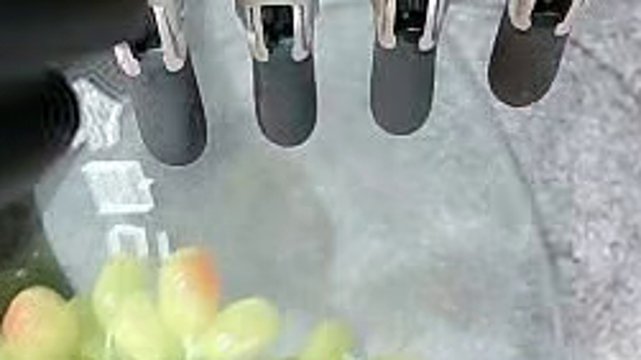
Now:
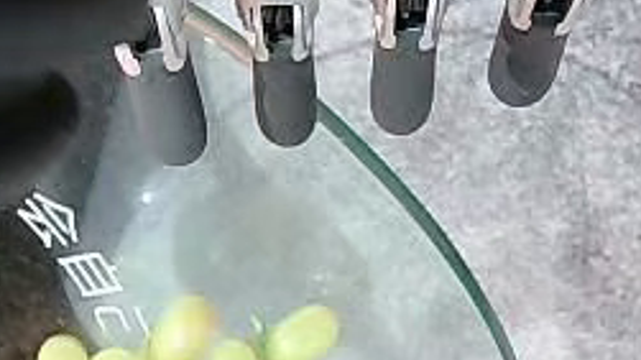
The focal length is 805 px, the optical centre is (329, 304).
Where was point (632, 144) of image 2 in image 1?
[628, 151]
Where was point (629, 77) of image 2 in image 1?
out of view
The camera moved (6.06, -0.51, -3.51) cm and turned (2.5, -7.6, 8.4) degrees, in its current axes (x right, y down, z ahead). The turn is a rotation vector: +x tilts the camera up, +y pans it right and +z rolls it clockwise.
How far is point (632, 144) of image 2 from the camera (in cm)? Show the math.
Match in image 1: (628, 151)
Lens distortion: small
Corrected for the turn = (628, 151) rotated by (-2.5, 7.6, -8.4) degrees = (728, 127)
Shift in x = 728 - 632 = 96 px
Pixels from centre = 728 - 329 = 399 px
Depth = (focal length · move right - pixels from centre · move ahead) / shift = (805 · 6.06 - 399 · (-3.51)) / 96 = (4878.3 - (-1400.49)) / 96 = 6278.79 / 96 = 65.4 cm
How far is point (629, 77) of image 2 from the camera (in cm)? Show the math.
Match in image 1: out of view, so can't triangulate
Depth ≈ 62.9 cm
